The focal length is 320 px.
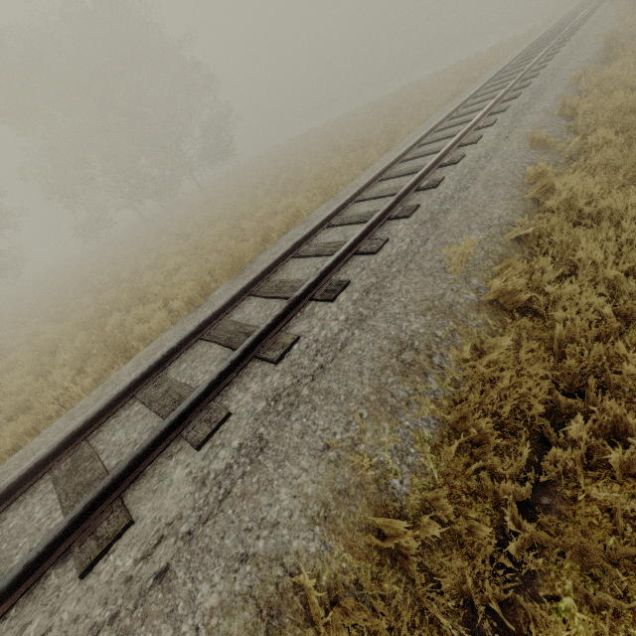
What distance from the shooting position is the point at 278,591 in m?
2.17

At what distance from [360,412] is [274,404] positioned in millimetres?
950

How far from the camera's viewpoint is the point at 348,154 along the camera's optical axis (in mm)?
15391

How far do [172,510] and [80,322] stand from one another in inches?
393

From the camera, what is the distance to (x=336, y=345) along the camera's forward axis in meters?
3.85

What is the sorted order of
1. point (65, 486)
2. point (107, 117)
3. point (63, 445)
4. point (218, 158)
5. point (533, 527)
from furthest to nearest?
point (218, 158) → point (107, 117) → point (63, 445) → point (65, 486) → point (533, 527)

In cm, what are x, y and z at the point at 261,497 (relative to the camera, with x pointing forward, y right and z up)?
(271, -48, -153)

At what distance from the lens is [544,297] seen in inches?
140

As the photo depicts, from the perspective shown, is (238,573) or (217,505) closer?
(238,573)

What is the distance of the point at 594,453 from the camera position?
241 cm

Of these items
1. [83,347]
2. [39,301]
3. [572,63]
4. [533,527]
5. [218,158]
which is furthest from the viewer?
[218,158]

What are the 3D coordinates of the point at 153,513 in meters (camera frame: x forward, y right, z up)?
(2.84, -1.47, -1.74)

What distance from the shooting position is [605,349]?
273cm

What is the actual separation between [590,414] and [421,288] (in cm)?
219

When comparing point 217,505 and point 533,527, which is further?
point 217,505

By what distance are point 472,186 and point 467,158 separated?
136 centimetres

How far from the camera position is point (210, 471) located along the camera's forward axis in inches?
118

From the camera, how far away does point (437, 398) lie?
3.03m

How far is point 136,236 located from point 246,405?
978 inches

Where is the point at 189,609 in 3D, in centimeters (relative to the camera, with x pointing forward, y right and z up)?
(225, -91, -206)

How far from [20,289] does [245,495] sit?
34.9 meters

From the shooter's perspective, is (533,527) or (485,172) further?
(485,172)

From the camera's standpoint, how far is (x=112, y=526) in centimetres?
284
